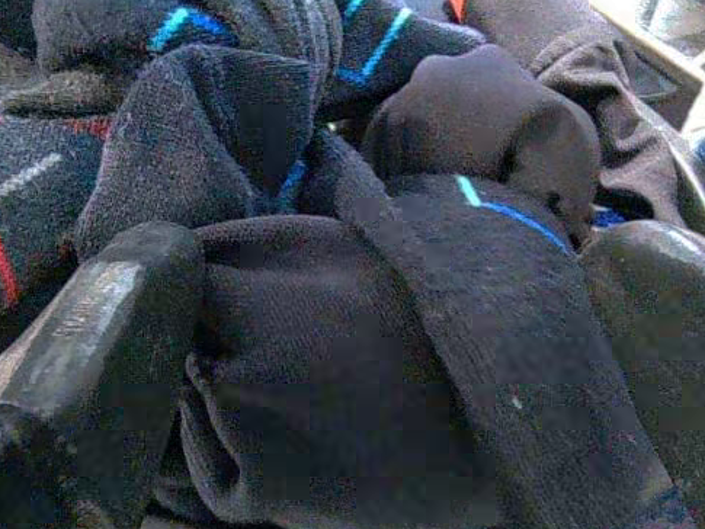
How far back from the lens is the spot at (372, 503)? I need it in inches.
Roughly 3.9 inches.
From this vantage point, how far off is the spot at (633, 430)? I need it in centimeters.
It's roughly 9.7 centimeters from the lens.
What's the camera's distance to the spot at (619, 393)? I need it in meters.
0.099 meters or so.
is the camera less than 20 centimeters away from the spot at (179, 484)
yes
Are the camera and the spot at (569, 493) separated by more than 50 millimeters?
yes
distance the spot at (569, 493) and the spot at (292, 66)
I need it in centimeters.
About 9.1 centimeters, straight-line.
